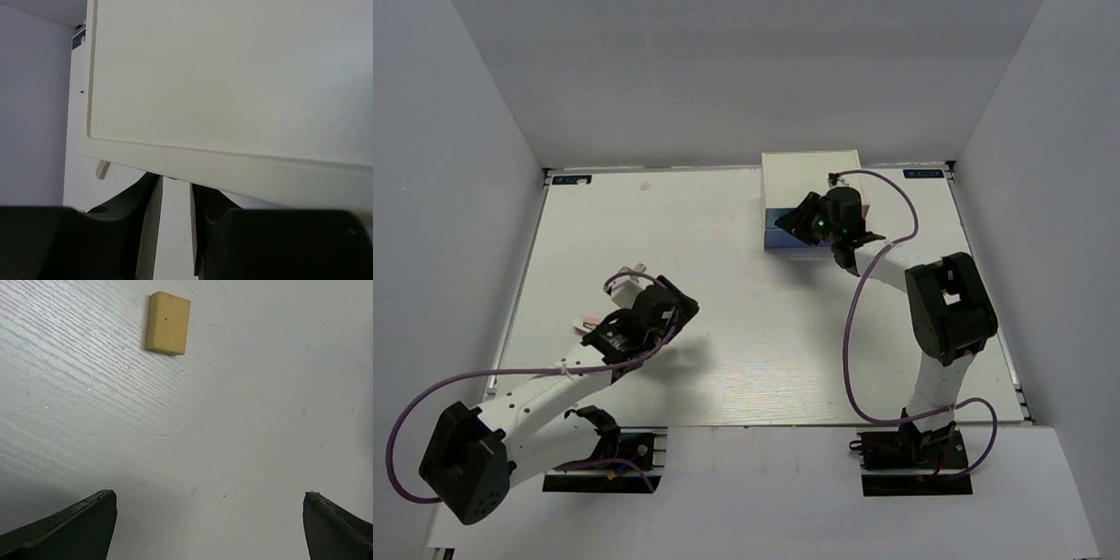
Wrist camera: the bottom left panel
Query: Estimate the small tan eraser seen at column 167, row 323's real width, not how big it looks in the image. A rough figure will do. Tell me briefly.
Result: About 25 mm, judging by the image.
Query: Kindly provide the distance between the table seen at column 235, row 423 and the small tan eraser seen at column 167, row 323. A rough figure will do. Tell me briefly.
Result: That's roughly 89 mm.
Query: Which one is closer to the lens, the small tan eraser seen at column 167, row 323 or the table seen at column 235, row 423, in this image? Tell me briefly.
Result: Should be the small tan eraser.
